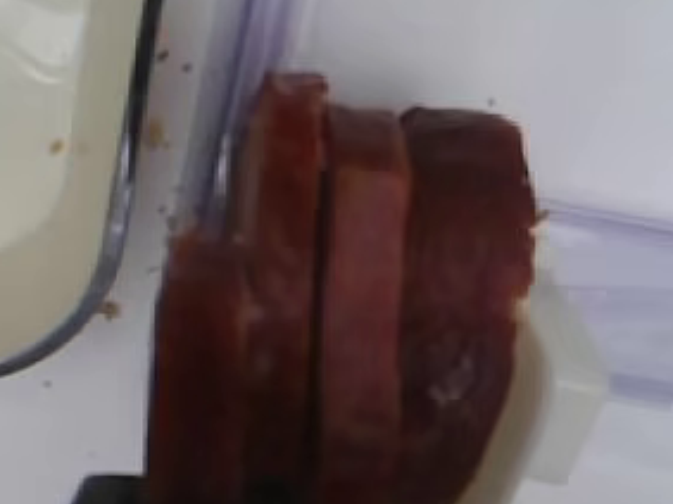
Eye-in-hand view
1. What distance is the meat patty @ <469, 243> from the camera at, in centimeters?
14 cm.
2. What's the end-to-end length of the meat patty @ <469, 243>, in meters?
0.05 m.
